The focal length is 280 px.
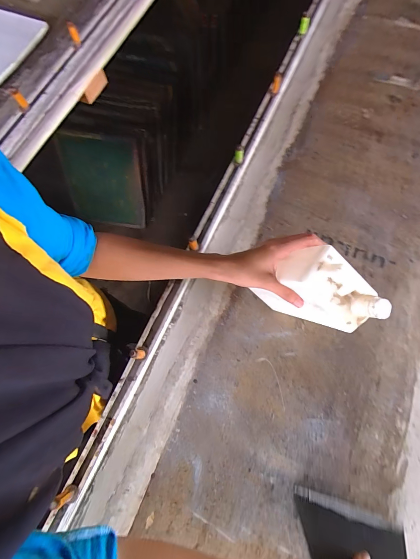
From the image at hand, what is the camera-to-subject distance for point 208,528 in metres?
0.418

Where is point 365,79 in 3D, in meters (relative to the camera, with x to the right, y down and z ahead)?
(0.378, -0.485, 0.687)

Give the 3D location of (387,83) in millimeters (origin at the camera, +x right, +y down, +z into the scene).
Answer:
(429, -473, 683)

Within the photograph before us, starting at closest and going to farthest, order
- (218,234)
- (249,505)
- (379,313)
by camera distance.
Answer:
(379,313)
(249,505)
(218,234)

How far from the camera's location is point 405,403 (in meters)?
0.465

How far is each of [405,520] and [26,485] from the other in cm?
51.7

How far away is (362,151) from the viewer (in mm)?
622

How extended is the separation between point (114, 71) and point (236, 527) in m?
1.494

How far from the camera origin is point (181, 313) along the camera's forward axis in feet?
1.714

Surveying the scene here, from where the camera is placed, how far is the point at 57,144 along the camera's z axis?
3.713ft

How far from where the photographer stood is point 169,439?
456 mm

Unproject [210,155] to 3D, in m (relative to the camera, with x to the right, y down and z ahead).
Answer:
(0.001, -0.738, 1.686)

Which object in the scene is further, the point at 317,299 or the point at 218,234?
the point at 218,234

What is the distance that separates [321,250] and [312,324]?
228 millimetres

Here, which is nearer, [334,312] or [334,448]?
[334,312]

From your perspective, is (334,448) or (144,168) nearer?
(334,448)

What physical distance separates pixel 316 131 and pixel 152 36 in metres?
1.032

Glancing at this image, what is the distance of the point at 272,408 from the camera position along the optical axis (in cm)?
46.9

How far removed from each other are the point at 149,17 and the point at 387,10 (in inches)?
36.55

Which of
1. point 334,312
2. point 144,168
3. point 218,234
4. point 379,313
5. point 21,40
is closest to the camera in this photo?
point 379,313

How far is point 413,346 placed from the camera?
494 millimetres

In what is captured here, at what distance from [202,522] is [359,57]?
40.85 inches

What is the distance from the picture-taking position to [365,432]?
45.5 centimetres
